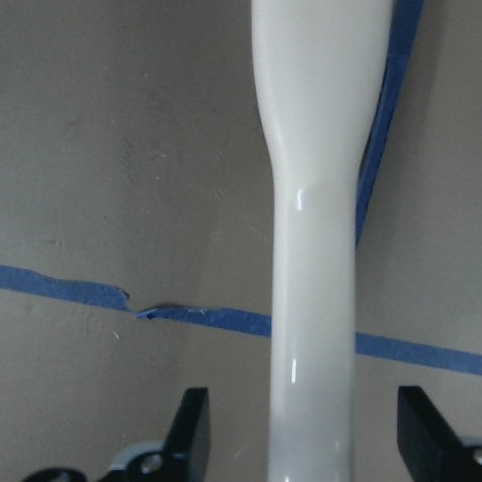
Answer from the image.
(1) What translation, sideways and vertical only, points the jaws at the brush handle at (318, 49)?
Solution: right by 1 millimetre and up by 113 millimetres
